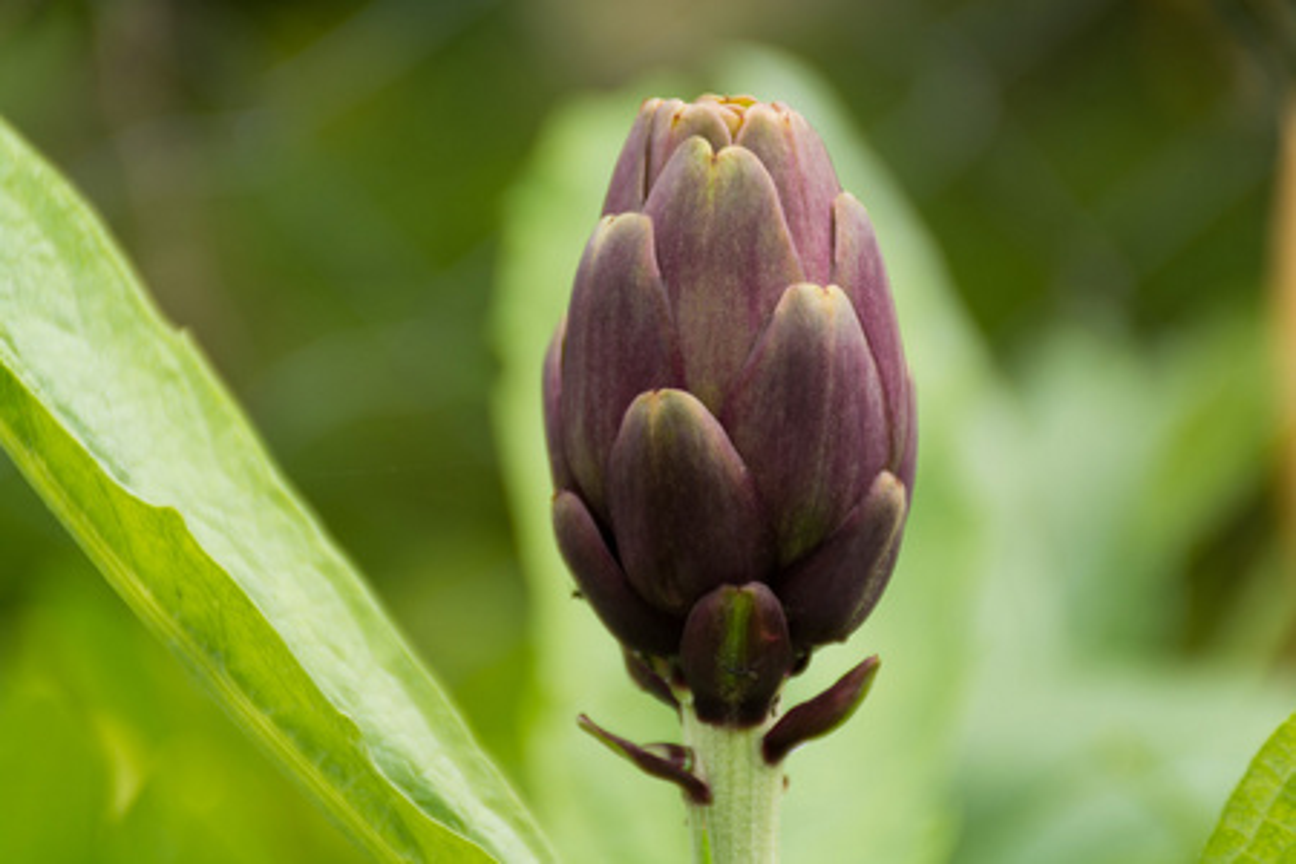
Operator: What's the overall length of the purple artichoke? Round it. Tell me briefly.
Robot: About 10 cm, I think.
Operator: In the real world, how wide is the purple artichoke? Round it. Tell me briefly.
Robot: Best guess: 6 cm.
